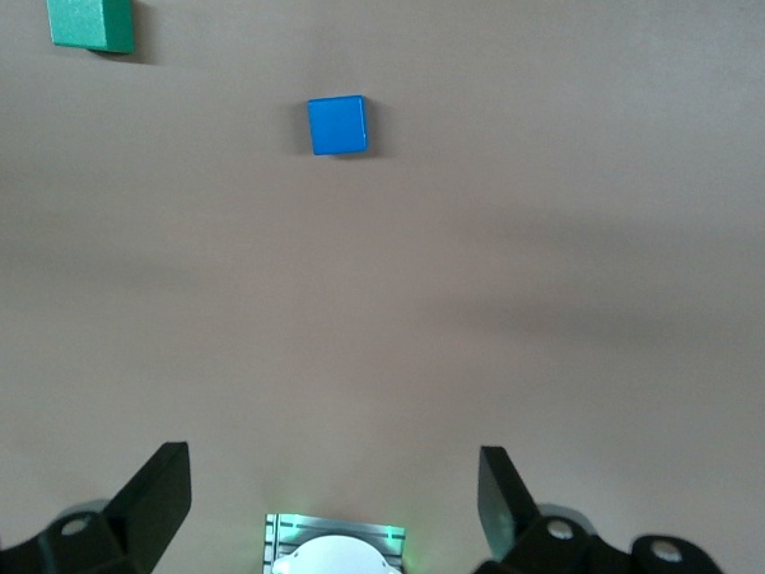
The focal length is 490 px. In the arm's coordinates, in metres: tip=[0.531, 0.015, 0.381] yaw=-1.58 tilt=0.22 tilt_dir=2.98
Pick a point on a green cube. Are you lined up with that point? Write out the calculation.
Green cube: at (91, 15)
Going straight down, the gripper lands at: (369, 215)
Gap right in the picture: about -0.236 m
Gap up in the picture: about 0.188 m
Picture right, in the arm's axes = (cos(yaw), sin(yaw)) = (cos(-1.58), sin(-1.58)) = (-0.009, -1.000)
Picture up, in the arm's axes = (-sin(yaw), cos(yaw)) = (1.000, -0.009)
Move = gap right * picture right + gap up * picture up = -0.236 * (-0.009, -1.000) + 0.188 * (1.000, -0.009) = (0.190, 0.234) m
New position = tip + move = (0.531, 0.015) + (0.190, 0.234) = (0.721, 0.249) m
Distance to move = sqrt(0.190^2 + 0.234^2) = 0.301 m
Lined up (within 0.02 m)? 0.301 >= 0.02, so no
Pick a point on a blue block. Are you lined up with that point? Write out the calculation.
Blue block: at (339, 116)
Going straight down, the gripper lands at: (369, 215)
Gap right in the picture: about -0.025 m
Gap up in the picture: about 0.103 m
Picture right, in the arm's axes = (cos(yaw), sin(yaw)) = (cos(-1.58), sin(-1.58)) = (-0.009, -1.000)
Picture up, in the arm's axes = (-sin(yaw), cos(yaw)) = (1.000, -0.009)
Move = gap right * picture right + gap up * picture up = -0.025 * (-0.009, -1.000) + 0.103 * (1.000, -0.009) = (0.103, 0.024) m
New position = tip + move = (0.531, 0.015) + (0.103, 0.024) = (0.634, 0.039) m
Distance to move = sqrt(0.103^2 + 0.024^2) = 0.106 m
Lined up (within 0.02 m)? 0.106 >= 0.02, so no
